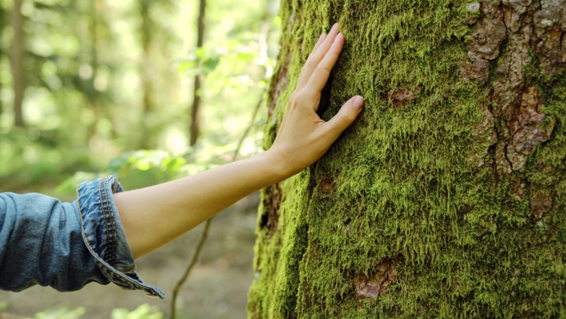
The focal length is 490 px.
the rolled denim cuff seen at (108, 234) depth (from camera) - 54.2 centimetres
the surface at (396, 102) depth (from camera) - 52.9 centimetres
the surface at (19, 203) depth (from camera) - 52.6 centimetres
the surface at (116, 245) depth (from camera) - 54.6 centimetres
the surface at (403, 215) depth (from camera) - 51.7 centimetres
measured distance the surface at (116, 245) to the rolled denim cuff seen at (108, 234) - 1.5 centimetres
